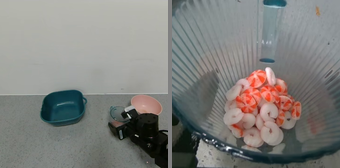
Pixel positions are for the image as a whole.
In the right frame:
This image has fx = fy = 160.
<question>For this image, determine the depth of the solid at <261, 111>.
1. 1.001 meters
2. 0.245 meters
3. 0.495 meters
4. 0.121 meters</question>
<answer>4</answer>
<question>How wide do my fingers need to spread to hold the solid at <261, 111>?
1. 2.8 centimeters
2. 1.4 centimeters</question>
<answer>2</answer>
